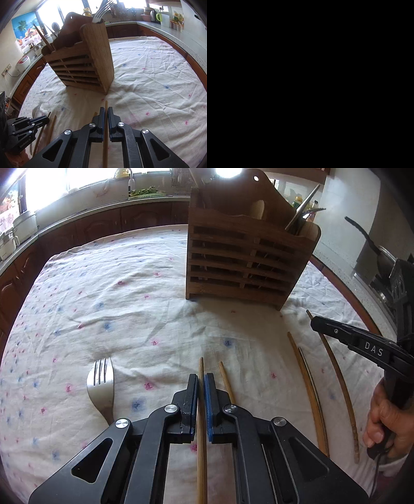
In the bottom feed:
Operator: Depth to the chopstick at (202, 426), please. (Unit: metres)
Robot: About 0.107 metres.
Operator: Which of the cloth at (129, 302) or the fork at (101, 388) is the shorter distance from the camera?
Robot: The fork.
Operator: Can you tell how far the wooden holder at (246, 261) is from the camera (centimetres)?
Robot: About 15.8 centimetres.
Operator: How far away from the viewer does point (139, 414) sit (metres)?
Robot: About 0.116 metres.
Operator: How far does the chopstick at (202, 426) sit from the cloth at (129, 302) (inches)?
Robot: About 6.5 inches.
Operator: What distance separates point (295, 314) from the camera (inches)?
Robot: About 8.4 inches.
